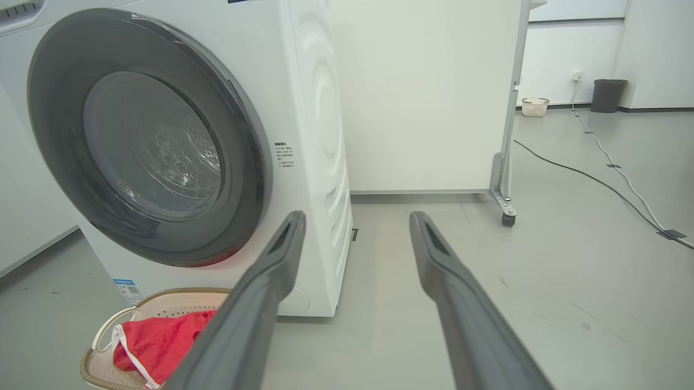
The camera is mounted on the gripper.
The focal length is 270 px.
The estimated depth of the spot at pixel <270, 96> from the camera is 40.6 centimetres.
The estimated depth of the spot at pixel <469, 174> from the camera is 104.5 centimetres.
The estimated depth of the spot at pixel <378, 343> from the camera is 59.1 centimetres.
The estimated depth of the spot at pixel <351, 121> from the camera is 100.7 centimetres.
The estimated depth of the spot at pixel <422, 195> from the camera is 122.3 centimetres.
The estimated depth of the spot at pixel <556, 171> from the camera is 134.2 centimetres.
